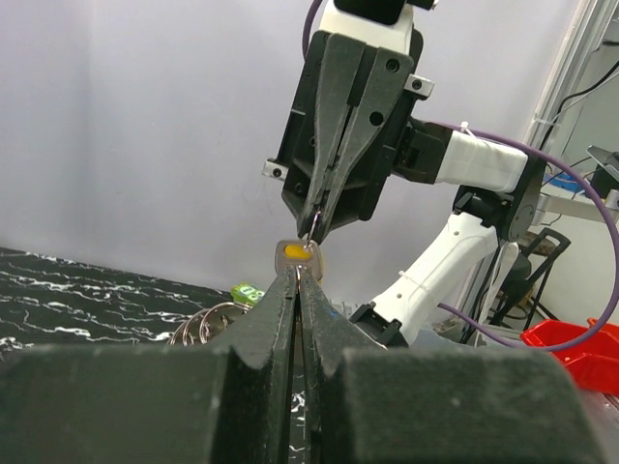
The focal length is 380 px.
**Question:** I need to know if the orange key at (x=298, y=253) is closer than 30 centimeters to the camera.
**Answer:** yes

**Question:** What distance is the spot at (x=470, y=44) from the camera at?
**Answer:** about 63.3 centimeters

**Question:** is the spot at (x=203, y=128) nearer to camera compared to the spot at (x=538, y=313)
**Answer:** yes

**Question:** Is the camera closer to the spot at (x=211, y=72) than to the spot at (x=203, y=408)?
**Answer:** no

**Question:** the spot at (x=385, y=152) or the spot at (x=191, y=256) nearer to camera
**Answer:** the spot at (x=385, y=152)

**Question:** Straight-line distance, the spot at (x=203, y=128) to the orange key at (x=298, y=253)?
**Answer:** about 58.1 centimeters

